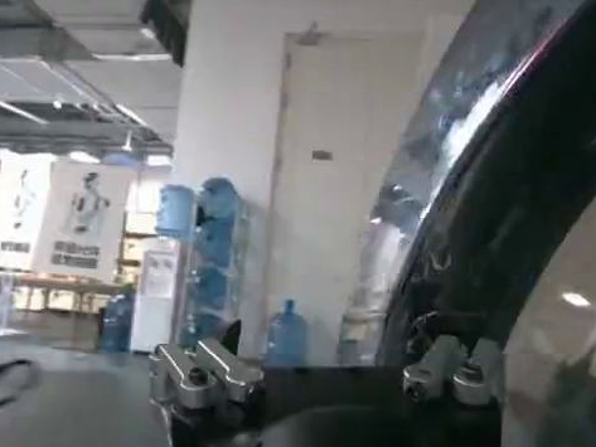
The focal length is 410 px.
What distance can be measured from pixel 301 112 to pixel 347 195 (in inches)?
31.07

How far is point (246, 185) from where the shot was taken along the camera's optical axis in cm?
336.5

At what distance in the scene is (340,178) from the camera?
3271mm

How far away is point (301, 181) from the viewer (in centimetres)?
331.1

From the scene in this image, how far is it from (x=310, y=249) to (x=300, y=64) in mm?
1546

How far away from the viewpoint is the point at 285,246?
10.693 ft

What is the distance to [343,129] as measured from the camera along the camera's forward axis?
3.317 metres

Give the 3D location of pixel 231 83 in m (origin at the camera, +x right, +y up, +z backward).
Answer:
(-0.568, 1.188, -3.515)

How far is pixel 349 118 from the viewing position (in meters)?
3.319

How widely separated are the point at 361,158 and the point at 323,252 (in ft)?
2.641

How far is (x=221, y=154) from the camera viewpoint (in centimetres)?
343.9

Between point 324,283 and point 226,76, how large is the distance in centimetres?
194.2

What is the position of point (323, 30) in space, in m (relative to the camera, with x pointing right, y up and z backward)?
(0.212, 1.616, -3.457)

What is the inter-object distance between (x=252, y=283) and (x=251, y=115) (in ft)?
4.573

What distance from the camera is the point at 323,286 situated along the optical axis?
317.7 centimetres

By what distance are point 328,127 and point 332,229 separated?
830mm

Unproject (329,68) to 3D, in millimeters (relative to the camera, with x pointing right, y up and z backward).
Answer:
(261, 1276, -3400)

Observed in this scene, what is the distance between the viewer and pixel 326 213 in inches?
127.98
